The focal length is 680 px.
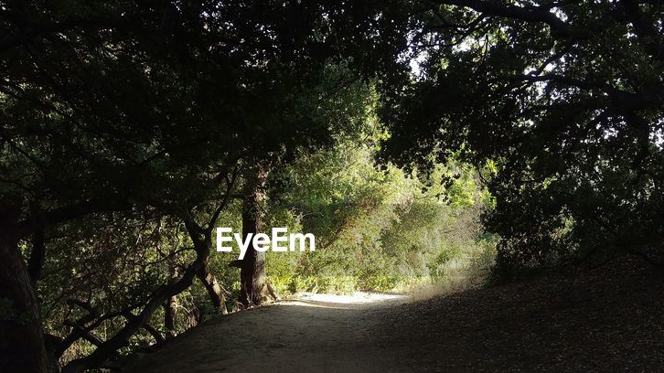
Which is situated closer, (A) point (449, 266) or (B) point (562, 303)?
(B) point (562, 303)

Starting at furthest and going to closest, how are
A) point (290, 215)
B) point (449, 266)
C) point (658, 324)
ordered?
point (449, 266), point (290, 215), point (658, 324)

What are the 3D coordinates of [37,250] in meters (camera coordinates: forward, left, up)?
(8.93, 3.80, -0.84)

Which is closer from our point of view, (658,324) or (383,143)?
(658,324)

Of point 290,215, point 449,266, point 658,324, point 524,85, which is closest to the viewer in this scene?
point 658,324

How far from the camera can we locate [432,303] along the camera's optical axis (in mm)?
15279

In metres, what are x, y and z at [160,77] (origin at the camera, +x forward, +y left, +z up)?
(9.27, 2.27, 1.44)

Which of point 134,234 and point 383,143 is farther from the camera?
point 134,234

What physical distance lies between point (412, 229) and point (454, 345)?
16.2 meters

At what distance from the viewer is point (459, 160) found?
35.9 feet

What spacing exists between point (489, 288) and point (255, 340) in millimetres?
6045

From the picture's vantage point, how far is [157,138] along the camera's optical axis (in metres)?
9.31

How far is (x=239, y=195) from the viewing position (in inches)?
571

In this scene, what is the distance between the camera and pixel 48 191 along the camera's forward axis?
932 cm

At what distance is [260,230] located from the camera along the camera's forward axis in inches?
674

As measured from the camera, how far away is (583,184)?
8.81m

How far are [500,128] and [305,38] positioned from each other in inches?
146

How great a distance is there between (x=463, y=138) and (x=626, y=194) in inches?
107

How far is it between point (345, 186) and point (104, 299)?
8094 mm

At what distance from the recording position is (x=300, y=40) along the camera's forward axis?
748cm

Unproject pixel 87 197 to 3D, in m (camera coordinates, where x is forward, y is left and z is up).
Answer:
(9.03, 3.19, -0.16)

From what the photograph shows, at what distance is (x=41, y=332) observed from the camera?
26.2 feet

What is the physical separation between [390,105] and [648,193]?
413 cm
